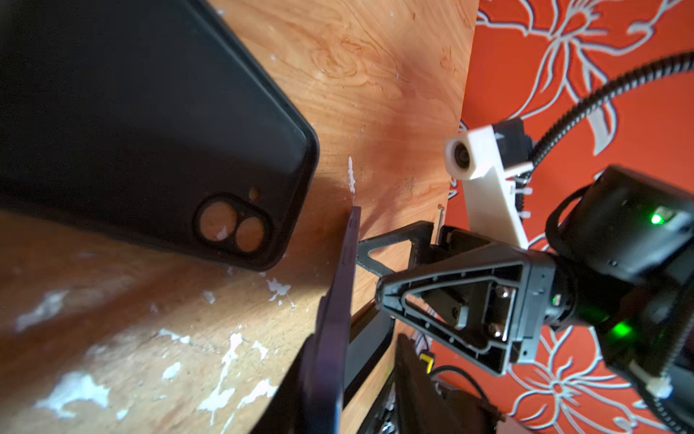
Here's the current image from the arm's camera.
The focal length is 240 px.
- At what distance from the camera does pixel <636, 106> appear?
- 0.405 m
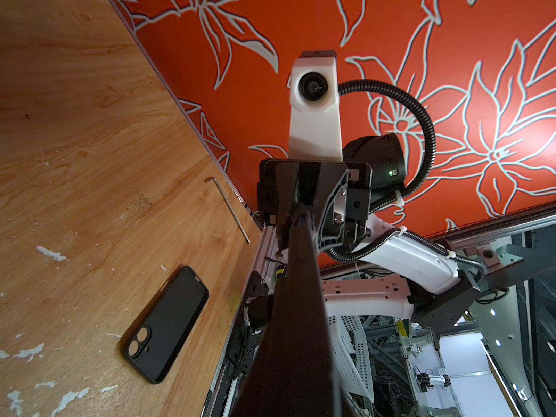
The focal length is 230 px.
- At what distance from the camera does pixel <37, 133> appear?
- 0.297 m
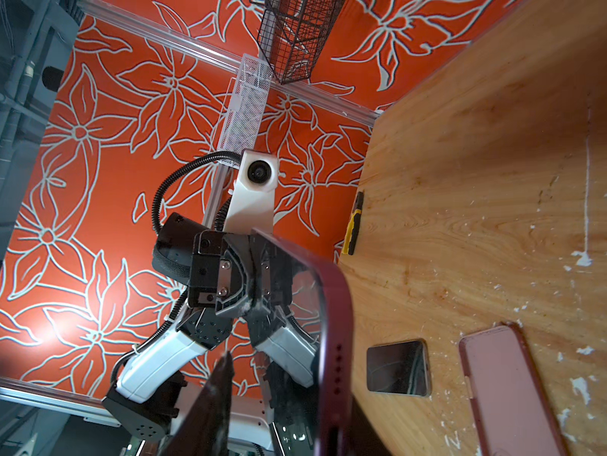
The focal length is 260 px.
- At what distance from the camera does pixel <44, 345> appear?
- 0.644 m
